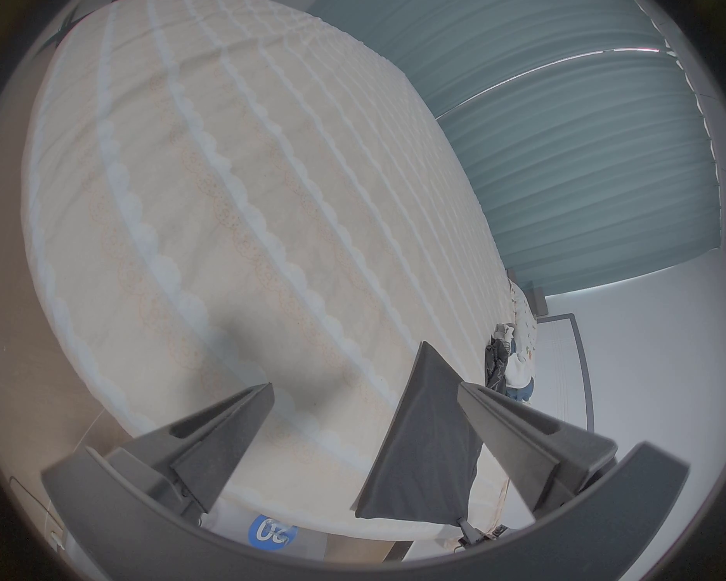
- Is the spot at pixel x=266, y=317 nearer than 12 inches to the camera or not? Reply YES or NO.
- YES.
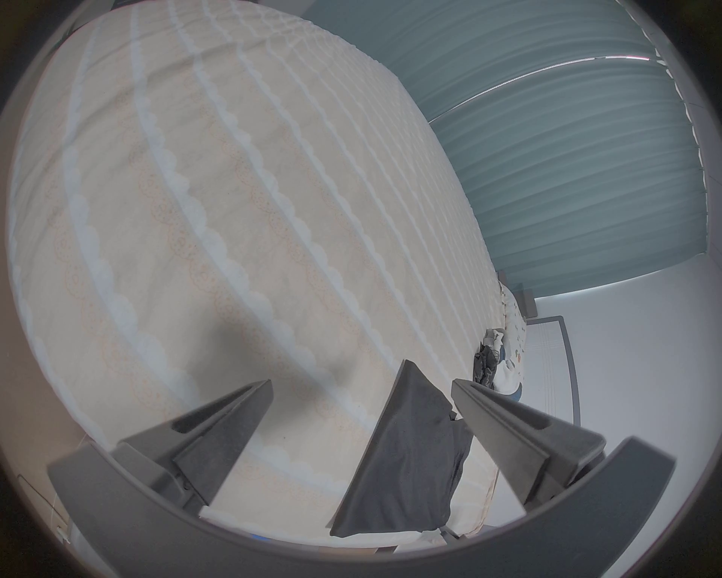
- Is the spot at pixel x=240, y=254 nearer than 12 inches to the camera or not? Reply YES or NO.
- YES.
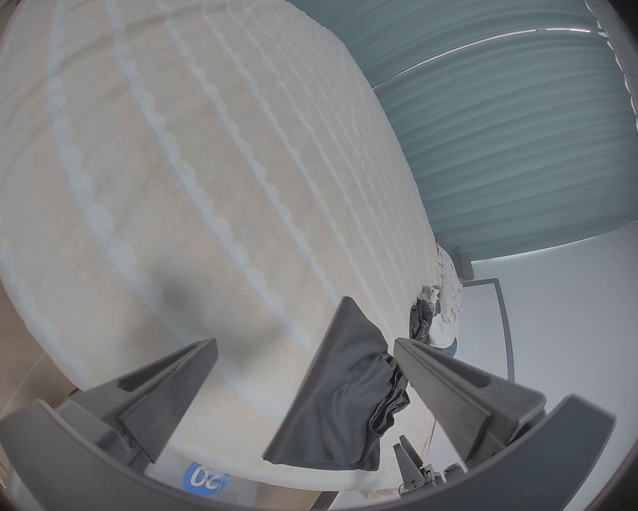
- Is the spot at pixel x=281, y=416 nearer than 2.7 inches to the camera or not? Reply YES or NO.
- NO.
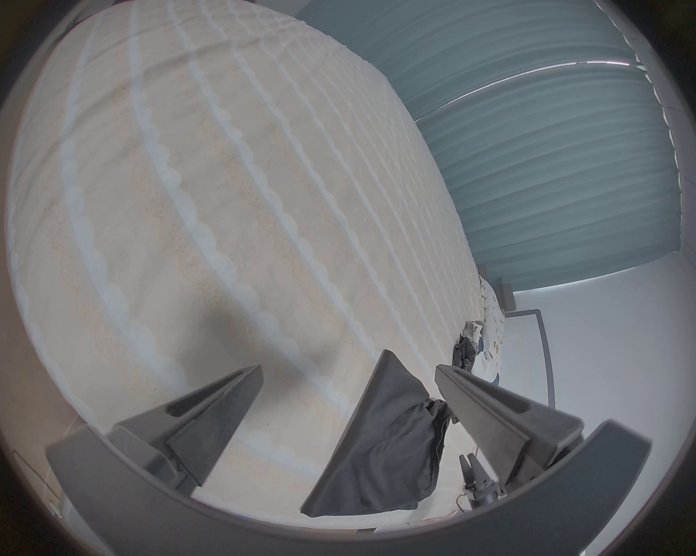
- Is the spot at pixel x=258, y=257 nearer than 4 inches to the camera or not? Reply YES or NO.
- NO.
